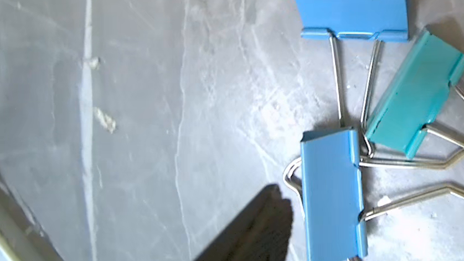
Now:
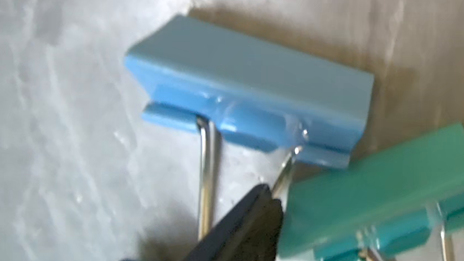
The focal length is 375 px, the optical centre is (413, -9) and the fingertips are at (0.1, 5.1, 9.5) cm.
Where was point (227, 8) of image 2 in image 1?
out of view
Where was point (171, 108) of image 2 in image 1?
[313, 28]
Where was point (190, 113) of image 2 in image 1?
[324, 28]
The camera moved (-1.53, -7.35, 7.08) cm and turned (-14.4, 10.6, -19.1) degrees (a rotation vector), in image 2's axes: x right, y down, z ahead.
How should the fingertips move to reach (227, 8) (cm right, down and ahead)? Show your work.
Same point in image 1: out of view, so can't triangulate
Depth by eye ≈ 9.5 cm
Right of the camera = (x − centre x) × depth ÷ focal length = (227 − 413) × 9.5 ÷ 375 = -4.7 cm
Down from the camera = (y − centre y) × depth ÷ focal length = (8 − (-9)) × 9.5 ÷ 375 = 0.4 cm
Offset = (right, down, depth) − fingertips = (-4.7, 0.4, 9.5) − (0.1, 5.1, 9.5) = (-4.8, -4.7, 0.0) cm
Would the fingertips close on that exact spot? no
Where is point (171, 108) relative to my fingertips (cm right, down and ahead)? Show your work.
Same point in image 1: (313, 28)
Lens distortion: small
Without the rotation = (313, 28) rotated by (14.4, -10.6, 19.1) degrees = (241, -117)
Disparity in y = -117 − 108 = -225 px
Pixels from centre = -117 − (-9) = -108 px
Depth = (focal length × move down − pixels from centre × move ahead) ÷ disparity = (375 × (-7.35) − (-108) × 7.08) ÷ (-225) = (-2756.25 − (-764.64)) ÷ (-225) = -1991.61 ÷ (-225) = 8.9 cm
Right of the camera ≈ -5.8 cm
Down from the camera ≈ 2.6 cm
Offset = (right, down, depth) − fingertips = (-5.8, 2.6, 8.9) − (0.1, 5.1, 9.5) = (-5.9, -2.5, -0.6) cm
Would the fingertips close on that exact spot? no
